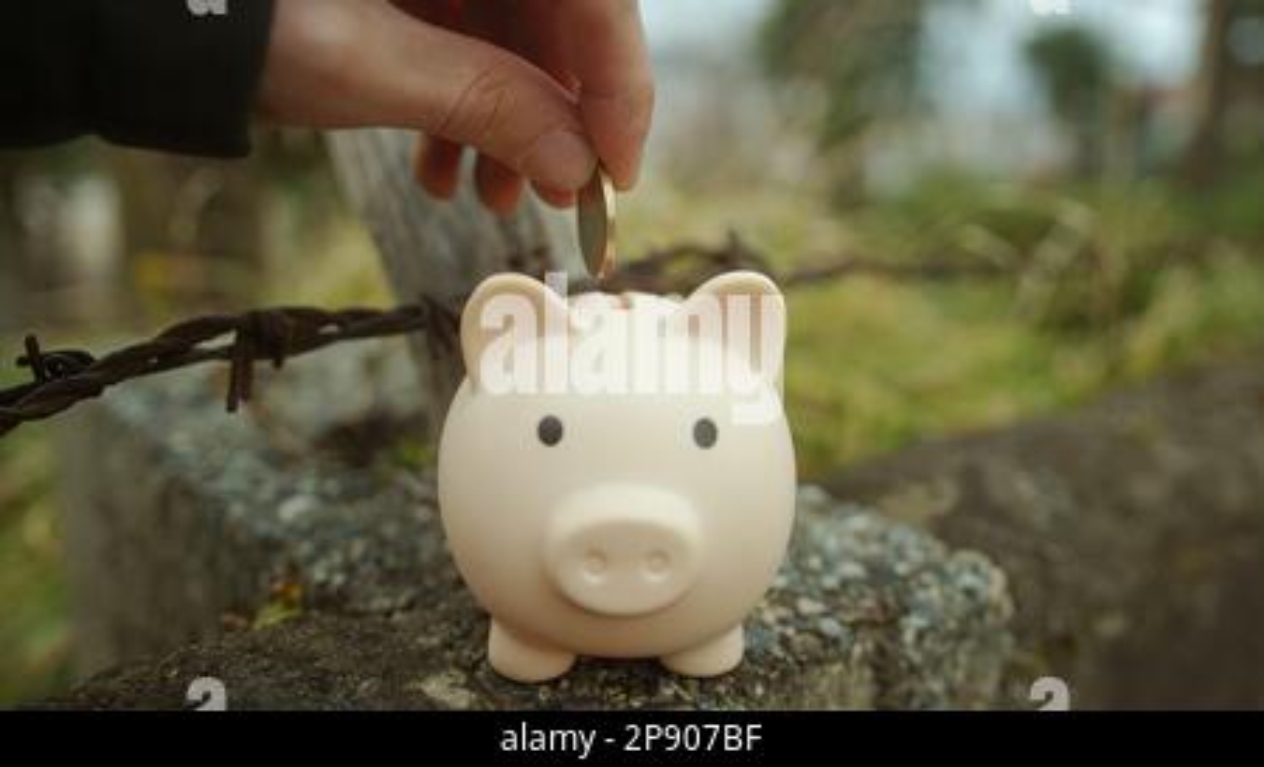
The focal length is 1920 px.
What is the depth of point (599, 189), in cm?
43.7
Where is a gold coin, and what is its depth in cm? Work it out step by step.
Location: (596, 223)
Edges: (599, 167), (599, 279)
Size in pixels = 279 − 167 = 112 px
Physical size ≈ 2.5 cm
Depth = focal length × physical size ÷ size in pixels = 1920 × 2.5 ÷ 112 = 42.9 cm
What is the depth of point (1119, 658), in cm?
58.4
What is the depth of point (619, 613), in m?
0.386
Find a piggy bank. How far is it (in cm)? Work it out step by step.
Location: (619, 470)
Edges: (596, 656), (641, 293)
Size in pixels = √((641 − 596)² + (656 − 293)²) = 366 px
Physical size ≈ 7.4 cm
Depth = focal length × physical size ÷ size in pixels = 1920 × 7.4 ÷ 366 = 38.8 cm
